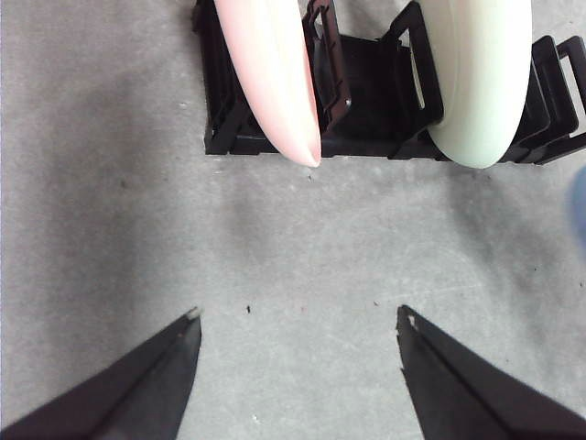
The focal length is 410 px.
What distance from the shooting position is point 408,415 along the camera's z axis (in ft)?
1.093

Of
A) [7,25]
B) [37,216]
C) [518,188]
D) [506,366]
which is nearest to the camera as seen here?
[37,216]

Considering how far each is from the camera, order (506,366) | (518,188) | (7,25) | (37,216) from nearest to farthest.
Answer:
(37,216)
(7,25)
(506,366)
(518,188)

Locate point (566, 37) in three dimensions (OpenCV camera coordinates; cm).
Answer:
(37.1, -25.6, 57.9)

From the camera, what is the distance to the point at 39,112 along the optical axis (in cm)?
27.6

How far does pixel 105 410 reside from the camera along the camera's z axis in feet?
0.245

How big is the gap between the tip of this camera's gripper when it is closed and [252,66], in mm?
143

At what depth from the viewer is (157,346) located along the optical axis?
3.87 inches

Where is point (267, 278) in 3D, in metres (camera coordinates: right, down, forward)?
(-0.024, 0.043, 0.313)

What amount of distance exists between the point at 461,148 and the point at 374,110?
0.334 ft

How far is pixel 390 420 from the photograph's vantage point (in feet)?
1.069

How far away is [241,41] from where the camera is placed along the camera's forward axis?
206 millimetres

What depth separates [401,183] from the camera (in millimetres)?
391

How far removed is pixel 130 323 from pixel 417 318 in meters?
0.213

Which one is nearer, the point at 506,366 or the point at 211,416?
the point at 211,416

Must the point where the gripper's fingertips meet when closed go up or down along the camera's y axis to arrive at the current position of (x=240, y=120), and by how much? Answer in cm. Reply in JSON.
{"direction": "up", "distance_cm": 9.5}

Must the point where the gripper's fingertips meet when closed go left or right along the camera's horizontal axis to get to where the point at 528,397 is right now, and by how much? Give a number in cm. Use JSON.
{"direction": "right", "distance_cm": 4.1}

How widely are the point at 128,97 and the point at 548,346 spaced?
44.3 centimetres

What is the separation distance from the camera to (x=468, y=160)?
0.322 metres

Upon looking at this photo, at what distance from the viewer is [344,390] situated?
0.316 metres

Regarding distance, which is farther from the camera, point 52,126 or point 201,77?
point 201,77

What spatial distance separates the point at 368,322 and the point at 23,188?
0.263m

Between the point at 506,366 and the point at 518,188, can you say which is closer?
the point at 506,366

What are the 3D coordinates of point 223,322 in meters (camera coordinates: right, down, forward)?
(-0.053, 0.071, 0.291)

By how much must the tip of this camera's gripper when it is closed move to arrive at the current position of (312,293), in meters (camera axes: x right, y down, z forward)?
(0.009, 0.028, 0.202)

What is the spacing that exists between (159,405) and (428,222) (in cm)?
33.6

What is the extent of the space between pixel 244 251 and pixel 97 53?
178 mm
